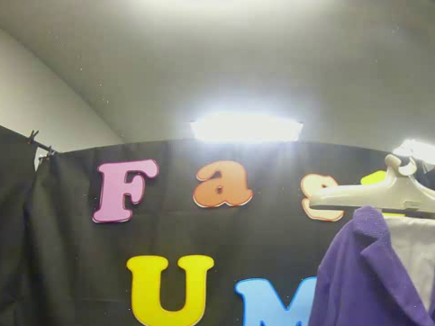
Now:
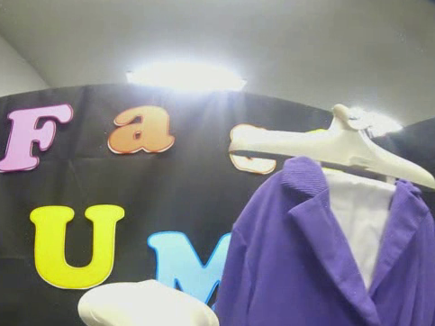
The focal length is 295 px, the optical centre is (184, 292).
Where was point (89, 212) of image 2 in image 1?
[182, 262]
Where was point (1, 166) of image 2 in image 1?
[96, 216]
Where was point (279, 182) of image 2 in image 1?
[351, 230]
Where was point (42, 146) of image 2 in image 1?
[134, 199]
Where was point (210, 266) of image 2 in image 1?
[292, 308]
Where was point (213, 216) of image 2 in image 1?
[293, 263]
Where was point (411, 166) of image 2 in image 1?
out of view
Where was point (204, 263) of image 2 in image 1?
[287, 306]
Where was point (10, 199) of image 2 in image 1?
[107, 248]
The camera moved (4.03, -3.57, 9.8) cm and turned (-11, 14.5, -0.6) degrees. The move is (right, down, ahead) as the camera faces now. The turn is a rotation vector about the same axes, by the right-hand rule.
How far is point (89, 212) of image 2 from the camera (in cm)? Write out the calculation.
In image 1: (182, 262)
Lens distortion: too large to triangulate
Estimated depth ≈ 85.6 cm
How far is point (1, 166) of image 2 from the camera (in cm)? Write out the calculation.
In image 1: (96, 216)
Lens distortion: too large to triangulate
Estimated depth ≈ 77.1 cm
